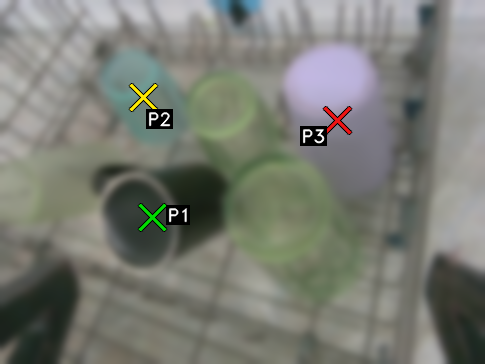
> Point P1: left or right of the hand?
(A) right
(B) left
B
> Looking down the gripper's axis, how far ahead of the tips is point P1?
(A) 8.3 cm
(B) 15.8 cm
B
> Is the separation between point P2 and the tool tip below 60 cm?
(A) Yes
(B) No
A
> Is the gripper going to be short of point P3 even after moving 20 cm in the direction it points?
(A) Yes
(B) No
B
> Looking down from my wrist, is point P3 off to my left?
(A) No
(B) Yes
A
